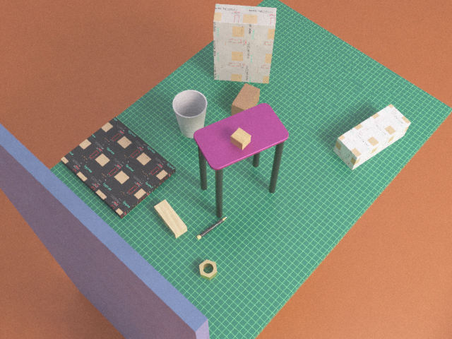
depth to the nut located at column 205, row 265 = 1.23 metres
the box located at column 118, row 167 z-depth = 1.35 metres
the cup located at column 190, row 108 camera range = 1.41 metres
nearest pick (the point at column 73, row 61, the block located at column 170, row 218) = the block located at column 170, row 218
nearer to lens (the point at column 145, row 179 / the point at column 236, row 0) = the point at column 145, row 179
